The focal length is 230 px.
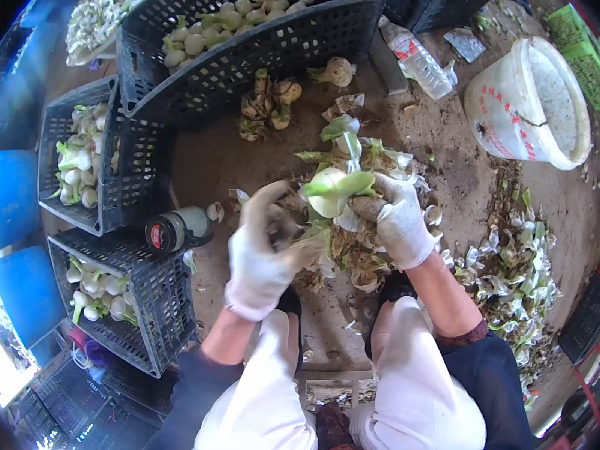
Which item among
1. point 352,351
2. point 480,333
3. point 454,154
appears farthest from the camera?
point 352,351

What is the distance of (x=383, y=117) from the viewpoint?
0.429m

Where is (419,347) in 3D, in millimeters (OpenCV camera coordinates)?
(158, 161, 246)

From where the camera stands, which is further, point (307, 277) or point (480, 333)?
point (307, 277)

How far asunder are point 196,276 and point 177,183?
0.806ft

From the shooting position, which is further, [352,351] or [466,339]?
[352,351]

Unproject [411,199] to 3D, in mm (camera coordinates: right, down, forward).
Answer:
(118, -27, 226)

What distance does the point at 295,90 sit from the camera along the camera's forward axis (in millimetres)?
391

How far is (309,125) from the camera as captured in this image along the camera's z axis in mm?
453

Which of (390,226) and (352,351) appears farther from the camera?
(352,351)

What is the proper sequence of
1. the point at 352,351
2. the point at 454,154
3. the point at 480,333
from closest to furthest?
the point at 480,333 < the point at 454,154 < the point at 352,351

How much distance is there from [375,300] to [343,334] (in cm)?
13.0

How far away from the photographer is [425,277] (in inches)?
9.49

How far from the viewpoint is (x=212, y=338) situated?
267 mm

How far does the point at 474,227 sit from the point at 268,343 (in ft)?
1.730

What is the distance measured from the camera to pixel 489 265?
0.463 meters

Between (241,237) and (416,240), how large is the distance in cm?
18.5

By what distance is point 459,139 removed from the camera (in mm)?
418

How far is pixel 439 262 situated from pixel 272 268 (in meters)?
0.189

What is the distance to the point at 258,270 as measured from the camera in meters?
0.229

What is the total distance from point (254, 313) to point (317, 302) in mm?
323

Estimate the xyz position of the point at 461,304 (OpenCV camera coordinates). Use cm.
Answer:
(20.6, 10.0, 23.1)

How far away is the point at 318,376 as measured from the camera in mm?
574
